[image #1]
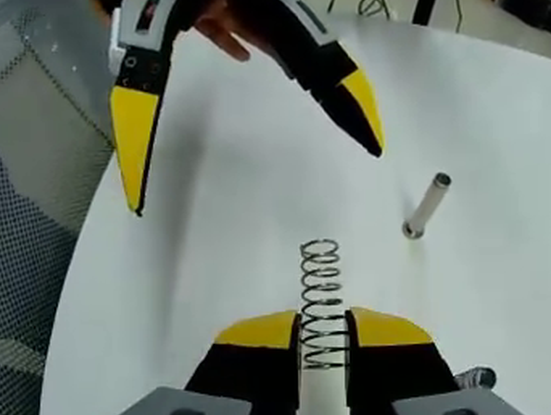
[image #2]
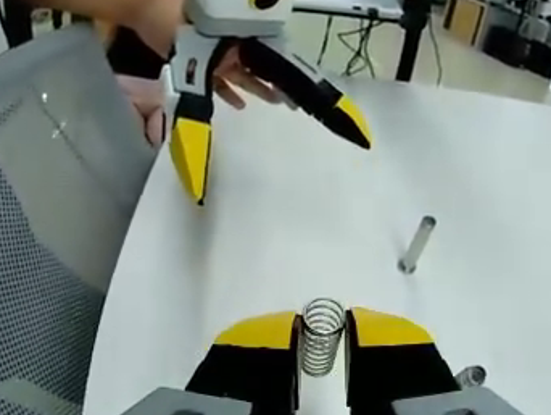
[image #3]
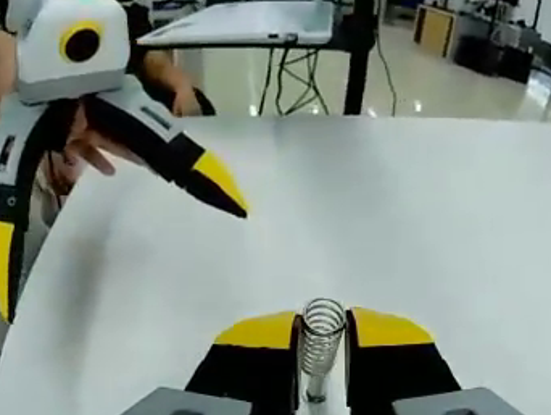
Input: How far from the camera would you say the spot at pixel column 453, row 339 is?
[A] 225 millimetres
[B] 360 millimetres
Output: [A]
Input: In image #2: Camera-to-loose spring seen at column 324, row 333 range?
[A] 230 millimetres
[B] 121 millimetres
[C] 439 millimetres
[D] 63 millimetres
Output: [B]
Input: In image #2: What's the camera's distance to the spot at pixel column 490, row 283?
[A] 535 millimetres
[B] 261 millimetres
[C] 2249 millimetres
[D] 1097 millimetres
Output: [B]
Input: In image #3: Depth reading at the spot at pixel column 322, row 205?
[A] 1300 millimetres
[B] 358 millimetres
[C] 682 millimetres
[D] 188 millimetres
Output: [B]
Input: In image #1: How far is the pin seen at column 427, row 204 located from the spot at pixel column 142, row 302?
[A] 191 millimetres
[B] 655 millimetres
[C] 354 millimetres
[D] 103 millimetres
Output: [A]
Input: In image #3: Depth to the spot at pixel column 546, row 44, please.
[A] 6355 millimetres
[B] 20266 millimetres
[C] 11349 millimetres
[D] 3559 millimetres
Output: [D]
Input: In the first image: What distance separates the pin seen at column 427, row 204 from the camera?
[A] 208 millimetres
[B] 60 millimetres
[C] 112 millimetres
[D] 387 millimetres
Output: [A]
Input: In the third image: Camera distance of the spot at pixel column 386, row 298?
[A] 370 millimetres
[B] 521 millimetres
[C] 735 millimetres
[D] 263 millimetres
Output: [D]
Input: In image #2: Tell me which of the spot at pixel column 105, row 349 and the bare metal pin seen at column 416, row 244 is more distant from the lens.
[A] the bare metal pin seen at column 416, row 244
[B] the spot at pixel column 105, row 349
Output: [A]
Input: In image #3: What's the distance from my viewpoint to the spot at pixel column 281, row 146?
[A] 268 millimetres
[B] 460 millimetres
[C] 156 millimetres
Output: [B]
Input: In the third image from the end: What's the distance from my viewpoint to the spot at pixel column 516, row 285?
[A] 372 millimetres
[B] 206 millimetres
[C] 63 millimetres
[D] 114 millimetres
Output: [B]
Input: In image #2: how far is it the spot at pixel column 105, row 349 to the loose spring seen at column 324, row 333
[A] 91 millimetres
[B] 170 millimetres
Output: [B]
